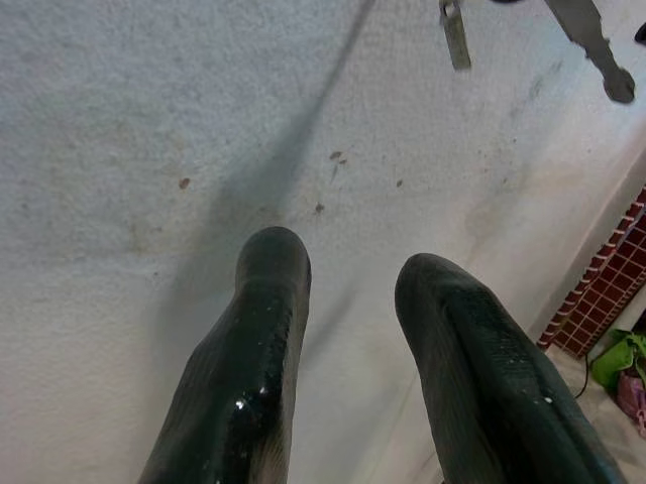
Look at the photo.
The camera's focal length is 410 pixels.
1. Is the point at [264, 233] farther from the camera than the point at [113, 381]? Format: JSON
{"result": false}
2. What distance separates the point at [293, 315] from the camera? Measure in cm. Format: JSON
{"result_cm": 6.9}
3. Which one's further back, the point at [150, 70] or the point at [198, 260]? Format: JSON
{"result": "point at [198, 260]"}
